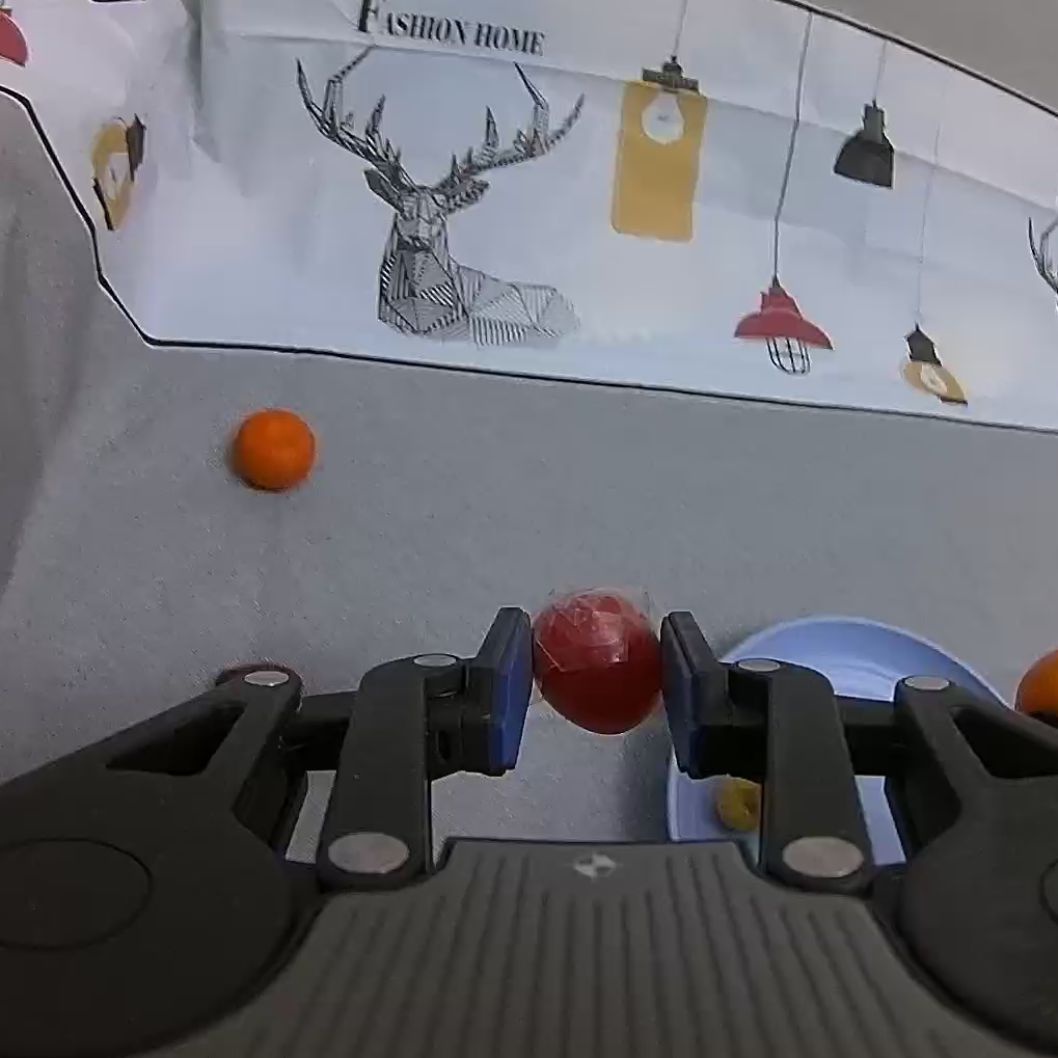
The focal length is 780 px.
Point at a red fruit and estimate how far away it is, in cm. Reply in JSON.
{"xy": [598, 673], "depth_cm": 13.4}
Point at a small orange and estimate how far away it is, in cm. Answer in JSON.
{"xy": [273, 450], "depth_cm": 31.6}
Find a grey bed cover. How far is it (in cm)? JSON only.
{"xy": [520, 496], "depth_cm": 37.3}
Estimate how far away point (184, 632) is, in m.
0.266
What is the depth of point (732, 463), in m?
0.435
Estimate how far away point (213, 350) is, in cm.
37.6
